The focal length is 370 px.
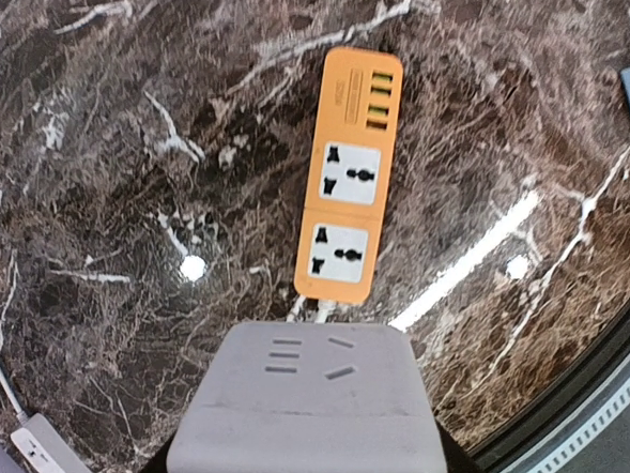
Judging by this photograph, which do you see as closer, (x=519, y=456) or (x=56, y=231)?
(x=56, y=231)

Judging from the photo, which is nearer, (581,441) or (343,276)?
(343,276)

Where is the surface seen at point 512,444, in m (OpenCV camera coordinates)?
(0.196, 0.201, 0.283)

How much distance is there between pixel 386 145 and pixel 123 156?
0.626 feet

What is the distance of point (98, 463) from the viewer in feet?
0.973

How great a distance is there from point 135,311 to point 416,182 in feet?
0.778

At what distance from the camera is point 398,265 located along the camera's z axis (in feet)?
0.847

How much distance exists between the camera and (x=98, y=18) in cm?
23.0

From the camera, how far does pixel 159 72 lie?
0.238 m

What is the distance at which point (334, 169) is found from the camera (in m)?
0.218

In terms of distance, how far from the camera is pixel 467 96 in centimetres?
23.9

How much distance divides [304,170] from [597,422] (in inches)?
15.57

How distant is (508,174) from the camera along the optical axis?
247 millimetres

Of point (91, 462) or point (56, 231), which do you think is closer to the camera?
point (56, 231)

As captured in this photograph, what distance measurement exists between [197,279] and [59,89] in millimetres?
203

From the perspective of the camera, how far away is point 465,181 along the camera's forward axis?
248mm

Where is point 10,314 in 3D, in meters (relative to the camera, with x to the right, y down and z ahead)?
(-0.302, 0.076, 0.271)

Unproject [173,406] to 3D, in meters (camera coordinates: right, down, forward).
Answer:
(-0.122, 0.147, 0.280)

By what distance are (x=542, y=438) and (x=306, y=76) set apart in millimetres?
394

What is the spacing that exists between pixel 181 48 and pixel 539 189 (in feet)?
0.955

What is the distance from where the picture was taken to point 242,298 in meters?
0.263
